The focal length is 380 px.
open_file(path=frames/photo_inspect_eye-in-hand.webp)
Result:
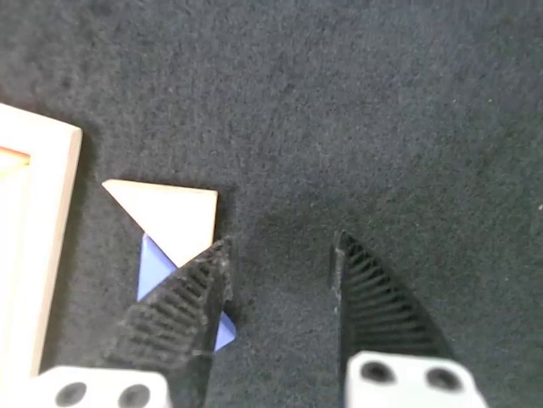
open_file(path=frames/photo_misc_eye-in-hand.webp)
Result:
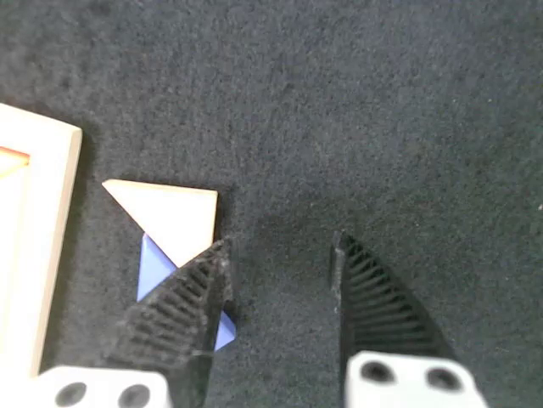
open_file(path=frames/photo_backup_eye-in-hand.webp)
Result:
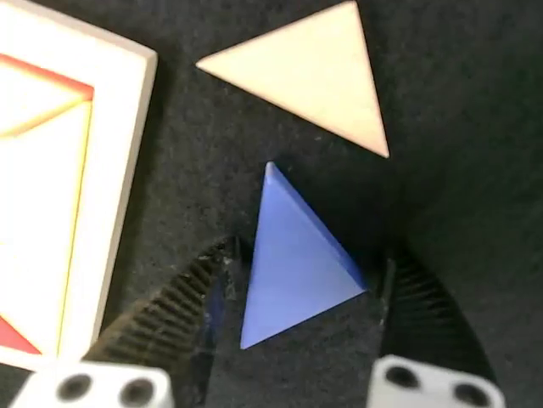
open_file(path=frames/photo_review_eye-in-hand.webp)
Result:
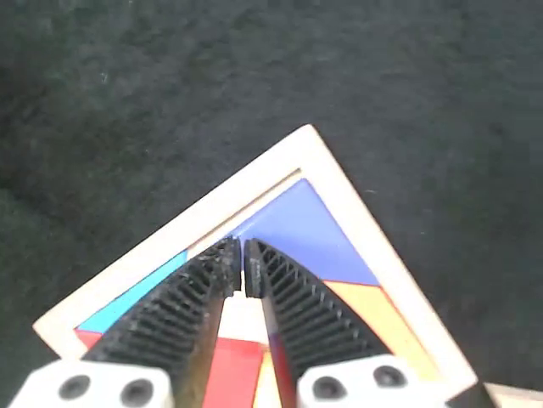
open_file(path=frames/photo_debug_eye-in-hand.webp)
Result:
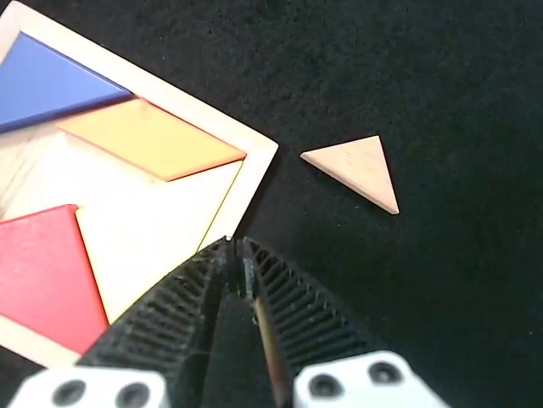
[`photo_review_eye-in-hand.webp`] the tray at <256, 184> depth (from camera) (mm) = 138
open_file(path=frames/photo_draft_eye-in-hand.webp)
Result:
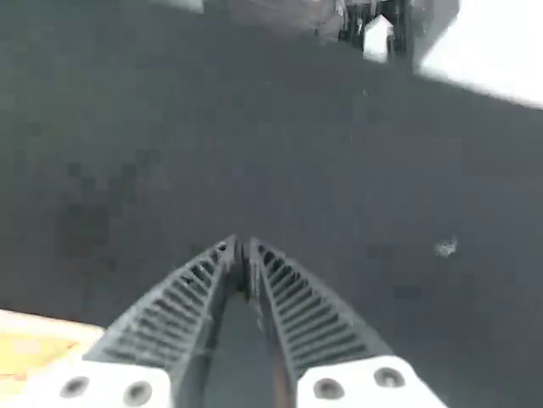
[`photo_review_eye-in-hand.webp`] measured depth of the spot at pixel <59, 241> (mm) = 142
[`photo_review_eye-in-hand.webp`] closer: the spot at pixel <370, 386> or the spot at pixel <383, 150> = spot at pixel <370, 386>
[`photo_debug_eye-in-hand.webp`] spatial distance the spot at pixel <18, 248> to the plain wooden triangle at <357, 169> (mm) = 143
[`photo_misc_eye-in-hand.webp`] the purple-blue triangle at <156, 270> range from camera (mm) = 126
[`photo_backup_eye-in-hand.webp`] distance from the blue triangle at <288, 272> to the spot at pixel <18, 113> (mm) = 80
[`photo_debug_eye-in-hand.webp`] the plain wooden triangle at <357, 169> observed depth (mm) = 168
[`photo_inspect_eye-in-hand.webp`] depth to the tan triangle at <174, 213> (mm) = 123
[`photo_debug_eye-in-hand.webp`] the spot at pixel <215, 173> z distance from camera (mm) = 163
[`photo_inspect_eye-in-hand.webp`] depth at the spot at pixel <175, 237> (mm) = 125
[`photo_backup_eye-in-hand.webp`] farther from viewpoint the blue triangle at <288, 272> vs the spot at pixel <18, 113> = blue triangle at <288, 272>
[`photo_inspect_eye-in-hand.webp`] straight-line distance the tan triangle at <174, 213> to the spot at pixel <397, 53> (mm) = 86
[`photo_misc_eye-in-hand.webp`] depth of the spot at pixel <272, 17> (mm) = 116
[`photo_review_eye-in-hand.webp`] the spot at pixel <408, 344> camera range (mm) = 153
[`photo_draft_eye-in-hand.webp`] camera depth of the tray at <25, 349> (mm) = 251
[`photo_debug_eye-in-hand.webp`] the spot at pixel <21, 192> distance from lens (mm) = 158
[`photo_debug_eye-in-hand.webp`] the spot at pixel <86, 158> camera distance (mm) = 162
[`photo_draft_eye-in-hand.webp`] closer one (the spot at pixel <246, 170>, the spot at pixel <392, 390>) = spot at pixel <392, 390>
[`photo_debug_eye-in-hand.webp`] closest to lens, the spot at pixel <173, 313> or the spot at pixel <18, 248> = spot at pixel <173, 313>
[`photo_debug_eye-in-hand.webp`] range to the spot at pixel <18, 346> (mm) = 153
